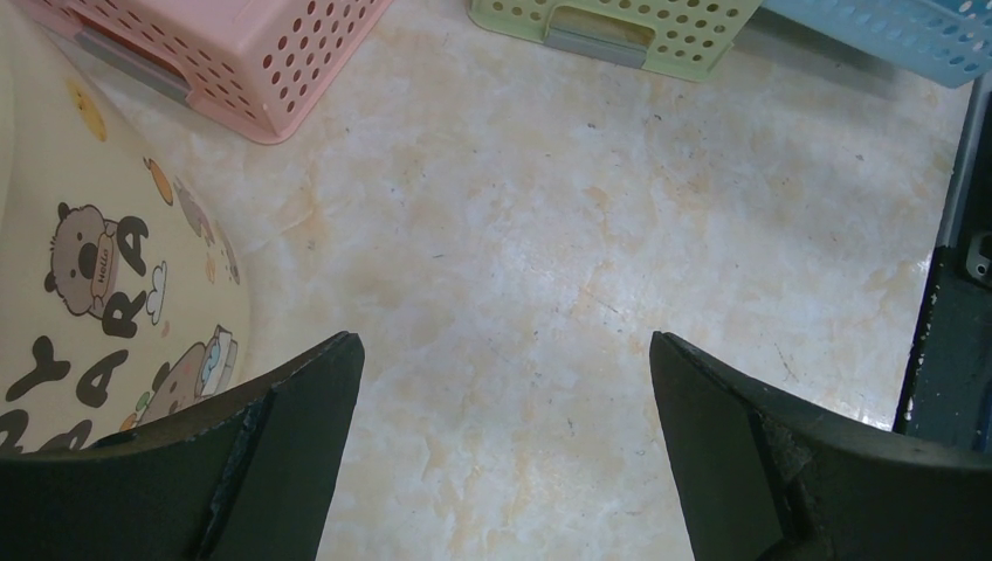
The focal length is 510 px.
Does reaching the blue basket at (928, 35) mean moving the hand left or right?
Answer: Right.
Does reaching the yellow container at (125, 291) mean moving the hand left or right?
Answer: Left.
